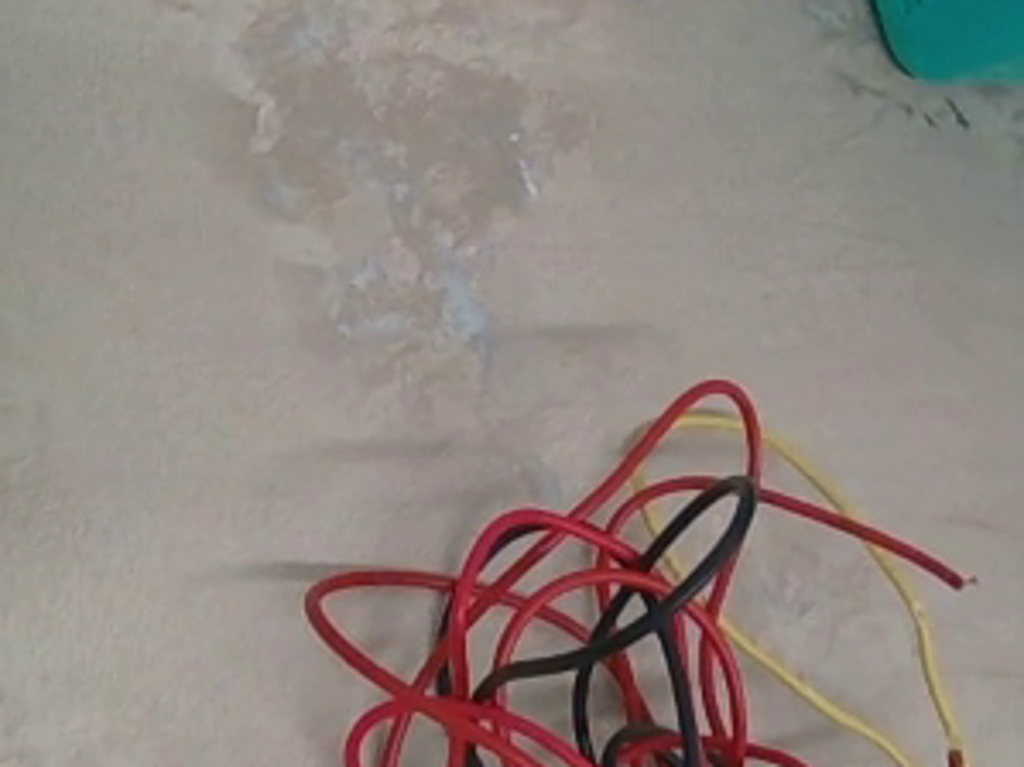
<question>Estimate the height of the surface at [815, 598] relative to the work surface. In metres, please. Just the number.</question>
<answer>0.000</answer>
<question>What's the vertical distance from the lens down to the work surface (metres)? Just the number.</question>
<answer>0.259</answer>
